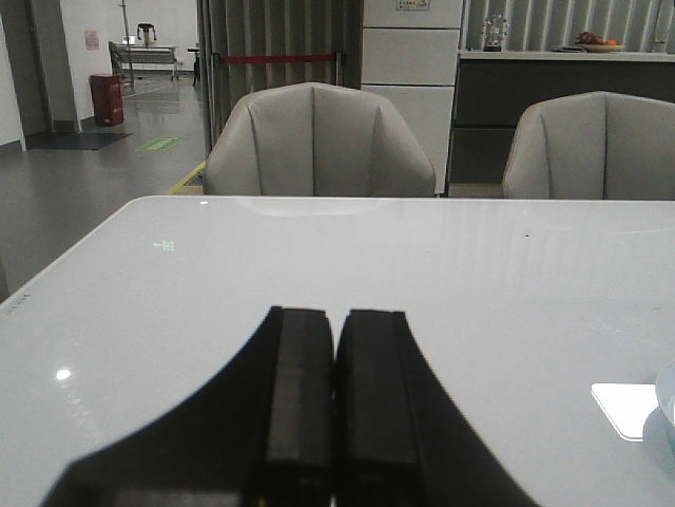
Which is more close to camera, point x=454, y=453 or point x=495, y=371? Answer in a sentence.
Between point x=495, y=371 and point x=454, y=453, the nearer to the camera turns out to be point x=454, y=453.
Let me know how far beyond point x=541, y=472 point x=606, y=158 sits along the viewing direction. I need it in millimeters. A rough figure will do. Answer in a sentence.
Depth-wise, point x=606, y=158 exceeds point x=541, y=472 by 750 mm.
need distance point x=541, y=472 to point x=606, y=158
I need it in millimeters. A rough figure will do. Answer in a sentence.
A string stretched from point x=541, y=472 to point x=606, y=158 would measure 917 mm.
Quick one: how much further out is point x=576, y=180 than point x=571, y=273? I need it in millimeters. A rough figure will do. Answer in a sentence.
How much farther point x=576, y=180 is than point x=571, y=273 from the camera: 448 mm.
